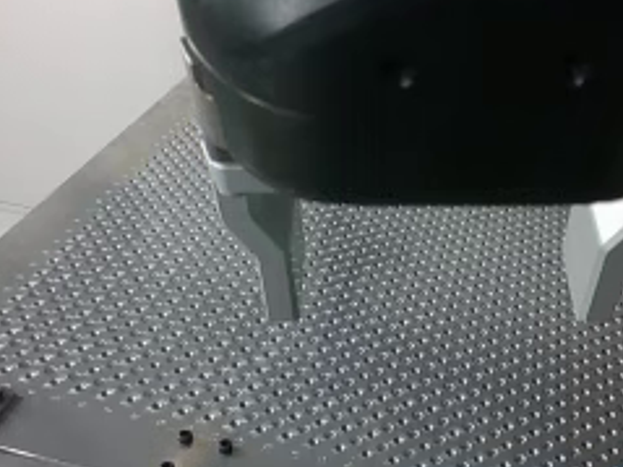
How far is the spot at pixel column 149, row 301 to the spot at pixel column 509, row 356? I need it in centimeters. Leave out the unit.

31.4

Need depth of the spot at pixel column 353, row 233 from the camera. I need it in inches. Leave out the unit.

32.0

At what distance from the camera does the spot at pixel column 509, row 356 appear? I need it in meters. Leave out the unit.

0.665

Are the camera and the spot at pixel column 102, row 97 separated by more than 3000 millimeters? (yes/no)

no

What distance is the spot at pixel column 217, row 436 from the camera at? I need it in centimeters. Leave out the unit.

57.0

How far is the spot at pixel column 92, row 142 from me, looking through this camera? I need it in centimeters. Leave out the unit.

190.0

